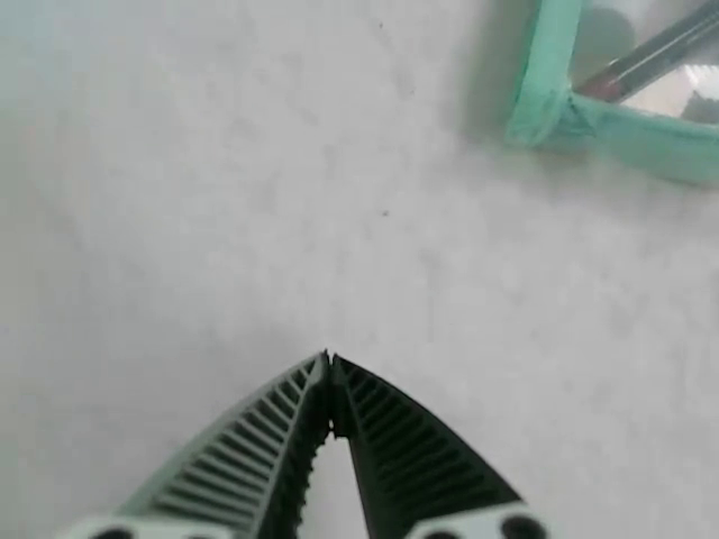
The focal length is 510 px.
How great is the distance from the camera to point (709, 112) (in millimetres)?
165

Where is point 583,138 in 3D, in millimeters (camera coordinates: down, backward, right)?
(-42, -164, 72)

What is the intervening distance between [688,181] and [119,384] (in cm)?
18.9

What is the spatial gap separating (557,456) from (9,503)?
0.158 metres

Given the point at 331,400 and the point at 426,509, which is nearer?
the point at 426,509

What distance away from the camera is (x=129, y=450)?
5.90 inches

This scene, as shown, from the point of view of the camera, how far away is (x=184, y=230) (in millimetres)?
165

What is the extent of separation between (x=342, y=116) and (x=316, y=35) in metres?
0.033

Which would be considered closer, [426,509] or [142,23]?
[426,509]

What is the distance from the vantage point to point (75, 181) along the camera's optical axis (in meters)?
0.169

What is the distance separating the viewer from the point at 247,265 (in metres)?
0.161

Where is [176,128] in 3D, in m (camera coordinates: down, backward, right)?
(-0.048, -0.173, -0.062)

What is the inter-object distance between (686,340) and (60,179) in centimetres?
20.5

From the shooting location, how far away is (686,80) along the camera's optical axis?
168 millimetres

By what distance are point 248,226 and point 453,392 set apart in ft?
0.271

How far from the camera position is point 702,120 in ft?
0.537

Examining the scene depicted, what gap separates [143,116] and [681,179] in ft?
0.586

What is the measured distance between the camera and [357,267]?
16.0 centimetres

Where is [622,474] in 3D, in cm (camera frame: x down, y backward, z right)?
(5.8, -14.4, 7.4)

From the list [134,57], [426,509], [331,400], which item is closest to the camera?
[426,509]

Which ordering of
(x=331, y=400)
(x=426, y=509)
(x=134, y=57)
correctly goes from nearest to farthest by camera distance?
(x=426, y=509)
(x=331, y=400)
(x=134, y=57)

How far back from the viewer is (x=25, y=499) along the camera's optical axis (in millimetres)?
144
